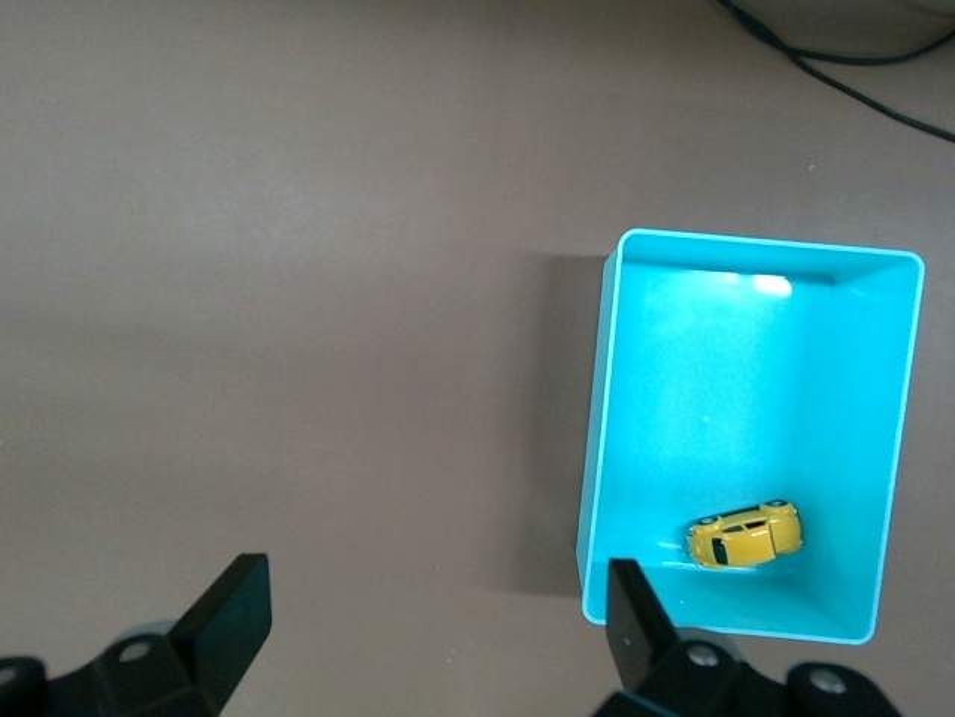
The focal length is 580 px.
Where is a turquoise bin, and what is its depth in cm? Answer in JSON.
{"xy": [754, 366], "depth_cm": 55.2}
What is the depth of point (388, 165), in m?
0.544
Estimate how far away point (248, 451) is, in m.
0.566
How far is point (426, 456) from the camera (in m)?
0.564
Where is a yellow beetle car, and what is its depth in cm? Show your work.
Position in the image: (748, 537)
Opposite edges: (690, 551), (799, 523)
Apparent span = sqrt((799 - 690)^2 + (551 - 523)^2) = 113 px
Physical span: about 10.5 cm
Depth = focal length * physical span / apparent span = 580 * 10.5 / 113 = 53.9 cm
